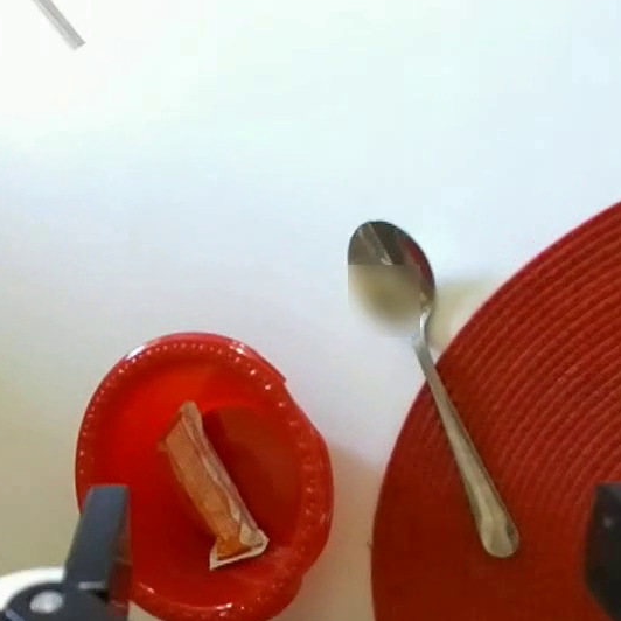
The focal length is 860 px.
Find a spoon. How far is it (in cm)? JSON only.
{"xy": [392, 280], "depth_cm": 40.9}
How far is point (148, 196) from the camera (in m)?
0.487
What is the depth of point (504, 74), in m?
0.379
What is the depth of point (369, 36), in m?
0.411
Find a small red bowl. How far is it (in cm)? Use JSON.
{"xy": [195, 368], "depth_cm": 45.1}
